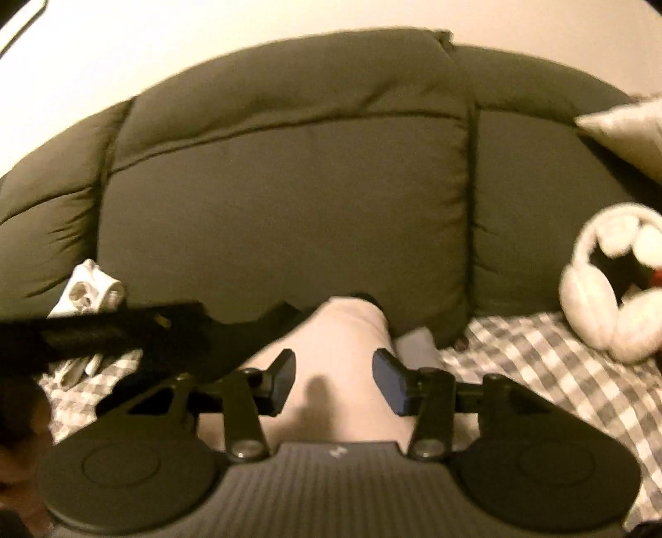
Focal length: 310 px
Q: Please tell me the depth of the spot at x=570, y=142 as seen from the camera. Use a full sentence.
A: Seen from the camera, the spot at x=570, y=142 lies at a depth of 12 in.
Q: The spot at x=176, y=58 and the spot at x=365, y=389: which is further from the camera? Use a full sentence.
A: Depth comparison of the spot at x=176, y=58 and the spot at x=365, y=389: the farther is the spot at x=176, y=58.
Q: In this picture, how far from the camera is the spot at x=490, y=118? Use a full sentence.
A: Along the camera's viewing axis, the spot at x=490, y=118 is 13 in out.
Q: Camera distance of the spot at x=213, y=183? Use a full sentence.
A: The camera is separated from the spot at x=213, y=183 by 14 in.
